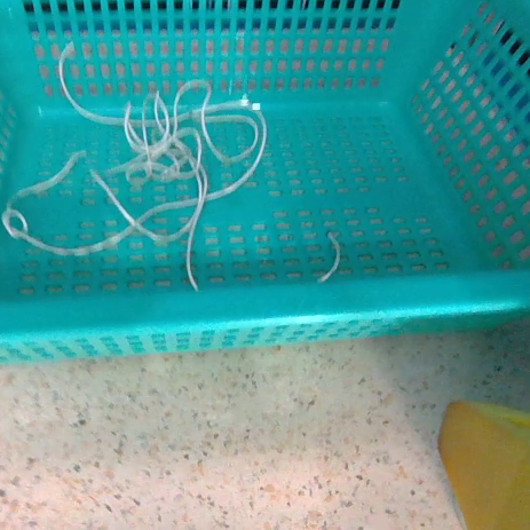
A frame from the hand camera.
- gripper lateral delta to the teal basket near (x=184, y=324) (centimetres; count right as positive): -0.8
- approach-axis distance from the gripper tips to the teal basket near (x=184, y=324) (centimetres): 3.9
